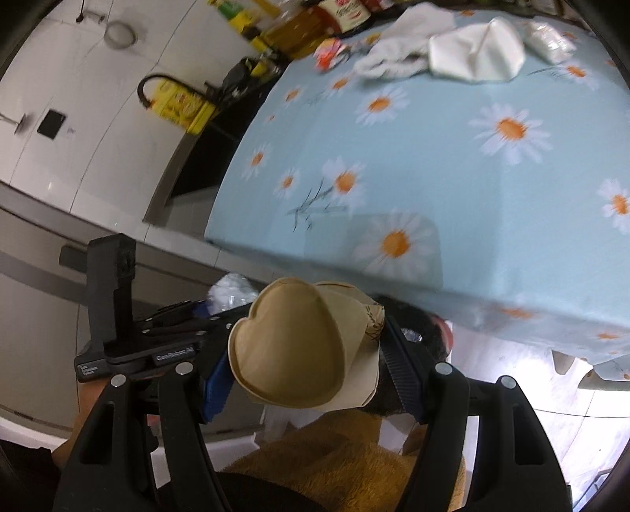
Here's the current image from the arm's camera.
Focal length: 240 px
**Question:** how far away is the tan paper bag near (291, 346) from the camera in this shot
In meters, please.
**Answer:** I'd estimate 0.086 m.

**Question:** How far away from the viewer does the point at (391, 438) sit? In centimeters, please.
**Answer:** 78.8 cm.

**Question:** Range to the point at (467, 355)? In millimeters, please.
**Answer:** 736 mm from the camera.

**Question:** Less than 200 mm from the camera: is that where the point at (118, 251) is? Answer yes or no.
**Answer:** yes

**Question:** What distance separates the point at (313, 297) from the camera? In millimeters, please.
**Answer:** 91 mm or so.

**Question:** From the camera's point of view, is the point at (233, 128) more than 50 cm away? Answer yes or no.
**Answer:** yes

